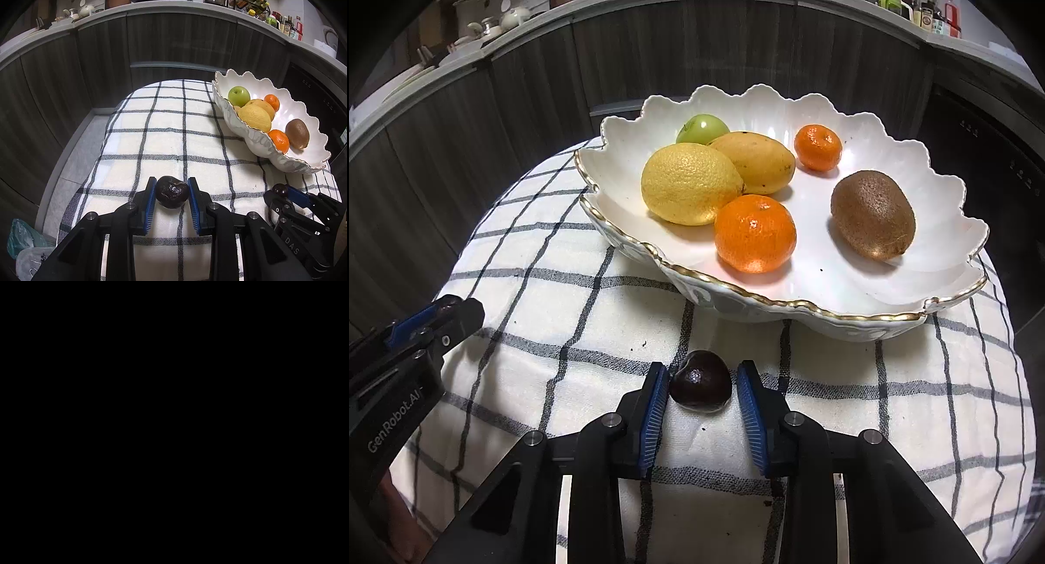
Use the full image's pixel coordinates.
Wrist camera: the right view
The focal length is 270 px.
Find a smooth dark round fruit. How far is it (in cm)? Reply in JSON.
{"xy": [703, 386], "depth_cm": 10.5}
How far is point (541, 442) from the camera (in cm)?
6.3
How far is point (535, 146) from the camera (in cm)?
73.5
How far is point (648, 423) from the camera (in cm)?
8.1
